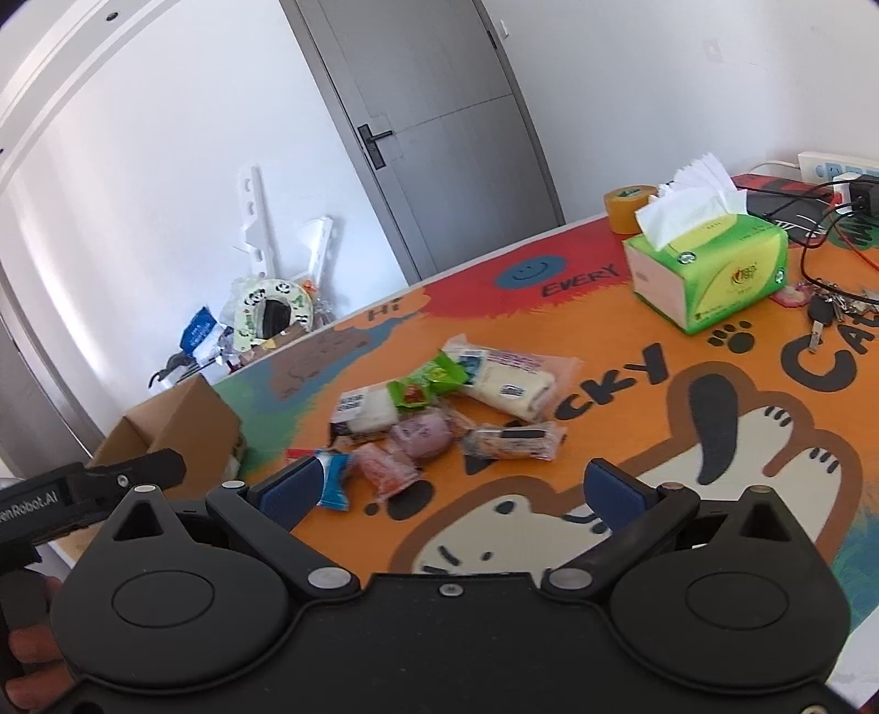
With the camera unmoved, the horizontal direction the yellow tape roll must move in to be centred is left.
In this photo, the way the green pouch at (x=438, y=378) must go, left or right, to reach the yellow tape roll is right.
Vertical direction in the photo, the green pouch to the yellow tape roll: up.
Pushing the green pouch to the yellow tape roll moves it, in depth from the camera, farther
